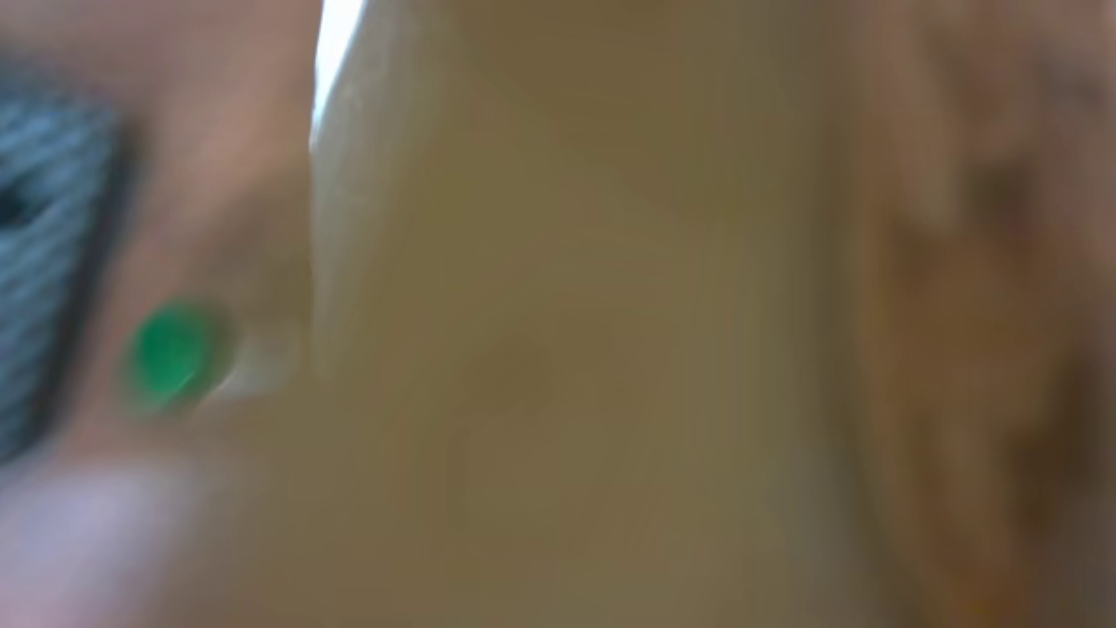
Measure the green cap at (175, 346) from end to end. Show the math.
Actual size ~ 6.5 cm
Edges: (175, 304), (175, 403)
Size in the image = 403 - 304 = 99 px
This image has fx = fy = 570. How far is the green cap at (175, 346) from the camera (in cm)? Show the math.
Depth = focal length * actual size / size in the image = 570 * 6.5 / 99 = 37.4 cm
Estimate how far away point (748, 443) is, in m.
0.31
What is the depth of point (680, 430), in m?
0.32
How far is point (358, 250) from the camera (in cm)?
42.8
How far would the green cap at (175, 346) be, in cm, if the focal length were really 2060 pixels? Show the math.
Depth = focal length * actual size / size in the image = 2060 * 6.5 / 99 = 135.3 cm
